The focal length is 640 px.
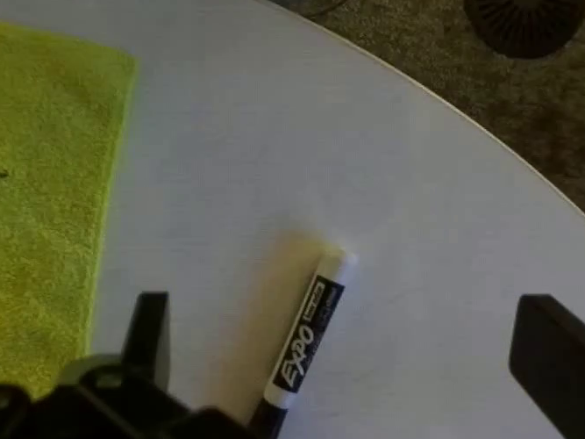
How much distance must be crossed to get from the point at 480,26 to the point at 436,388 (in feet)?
3.331

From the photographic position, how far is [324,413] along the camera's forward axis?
1.199 ft

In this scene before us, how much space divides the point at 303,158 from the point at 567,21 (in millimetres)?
1105

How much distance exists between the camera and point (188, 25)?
0.338 metres

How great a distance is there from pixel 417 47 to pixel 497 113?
0.651ft

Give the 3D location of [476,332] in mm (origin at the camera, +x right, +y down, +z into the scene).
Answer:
(103, 64, 379)

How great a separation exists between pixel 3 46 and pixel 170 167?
107 mm

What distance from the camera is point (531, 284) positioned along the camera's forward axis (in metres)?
0.383

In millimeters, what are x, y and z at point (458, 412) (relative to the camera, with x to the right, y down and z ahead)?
(94, 110, 380)

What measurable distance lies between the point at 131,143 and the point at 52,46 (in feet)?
0.214

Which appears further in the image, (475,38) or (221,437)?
(475,38)

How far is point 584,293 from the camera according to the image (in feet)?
1.277

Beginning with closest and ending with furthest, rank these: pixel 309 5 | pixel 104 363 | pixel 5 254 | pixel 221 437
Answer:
pixel 221 437 → pixel 104 363 → pixel 5 254 → pixel 309 5

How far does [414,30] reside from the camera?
48.14 inches

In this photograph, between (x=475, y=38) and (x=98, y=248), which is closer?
(x=98, y=248)

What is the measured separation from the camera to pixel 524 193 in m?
0.379

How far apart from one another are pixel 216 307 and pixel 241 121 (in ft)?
0.335

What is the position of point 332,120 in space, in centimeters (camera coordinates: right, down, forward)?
(2.1, -5.4, 35.6)

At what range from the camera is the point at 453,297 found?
375mm

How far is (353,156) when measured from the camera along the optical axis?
35.9 cm

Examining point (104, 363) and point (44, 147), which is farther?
point (44, 147)

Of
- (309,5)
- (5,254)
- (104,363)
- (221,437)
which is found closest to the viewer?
(221,437)

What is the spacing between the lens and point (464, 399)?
381 millimetres
